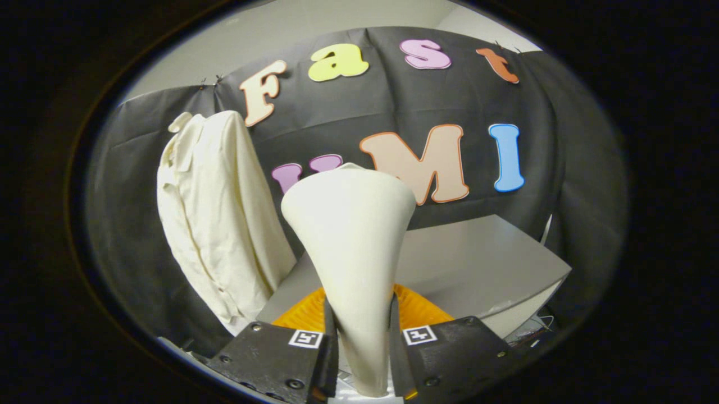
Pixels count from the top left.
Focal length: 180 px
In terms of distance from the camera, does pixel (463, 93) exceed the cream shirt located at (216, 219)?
Yes

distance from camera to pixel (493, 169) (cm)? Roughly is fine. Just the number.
58

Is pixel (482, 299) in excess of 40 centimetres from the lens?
No

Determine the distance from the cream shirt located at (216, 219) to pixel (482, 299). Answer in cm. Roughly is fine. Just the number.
46

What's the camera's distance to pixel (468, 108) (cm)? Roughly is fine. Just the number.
50

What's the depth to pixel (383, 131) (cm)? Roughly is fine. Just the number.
58

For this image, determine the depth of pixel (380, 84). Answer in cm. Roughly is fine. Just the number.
51

